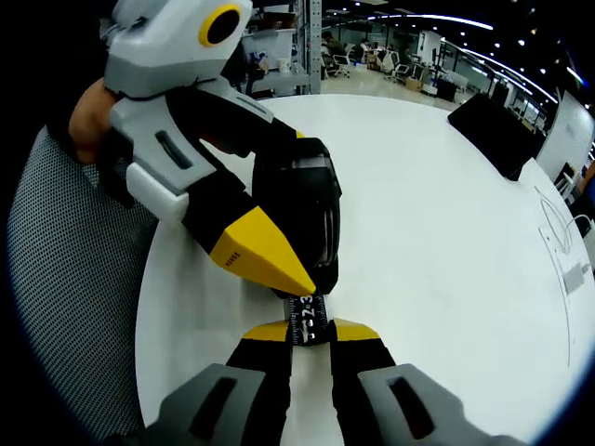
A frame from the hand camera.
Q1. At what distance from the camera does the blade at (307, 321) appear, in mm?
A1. about 114 millimeters

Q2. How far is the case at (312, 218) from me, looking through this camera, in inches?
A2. about 3.5 inches

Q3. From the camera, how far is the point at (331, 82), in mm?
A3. about 2863 millimeters

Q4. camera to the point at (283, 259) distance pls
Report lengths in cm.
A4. about 8.1 centimeters

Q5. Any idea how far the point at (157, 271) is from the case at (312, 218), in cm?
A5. about 16.1 centimeters

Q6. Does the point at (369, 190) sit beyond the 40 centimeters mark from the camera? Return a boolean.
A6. false

